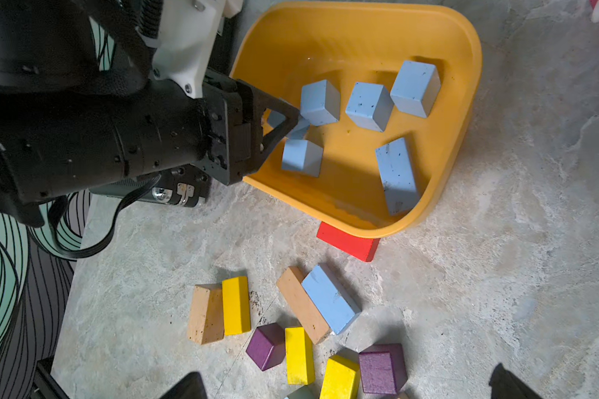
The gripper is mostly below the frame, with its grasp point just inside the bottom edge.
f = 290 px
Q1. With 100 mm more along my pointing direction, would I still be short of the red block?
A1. yes

